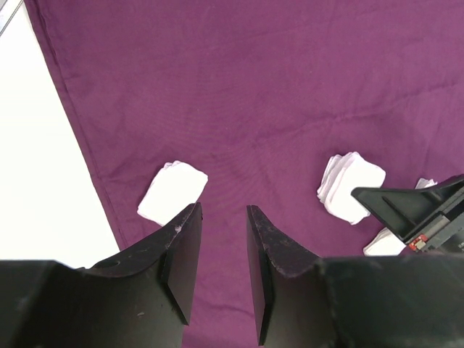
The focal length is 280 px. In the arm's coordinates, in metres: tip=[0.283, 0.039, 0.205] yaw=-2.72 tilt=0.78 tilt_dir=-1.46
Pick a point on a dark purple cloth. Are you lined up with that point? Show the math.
Dark purple cloth: at (249, 90)
Going straight down, the gripper lands at: (182, 168)
Offset right in the picture ≈ 0.082 m
Offset up in the picture ≈ 0.088 m
Picture right, in the arm's axes = (cos(yaw), sin(yaw)) = (cos(-2.72), sin(-2.72)) = (-0.912, -0.409)
Picture up, in the arm's axes = (-sin(yaw), cos(yaw)) = (0.409, -0.912)
Move = offset right × picture right + offset up × picture up = 0.082 × (-0.912, -0.409) + 0.088 × (0.409, -0.912) = (-0.039, -0.114) m
Target = tip + move = (0.283, 0.039) + (-0.039, -0.114) = (0.244, -0.075) m
Length of the move = √((-0.039)² + (-0.114)²) = 0.120 m
Lined up (within 0.02 m)? 0.120 ≥ 0.02, so no
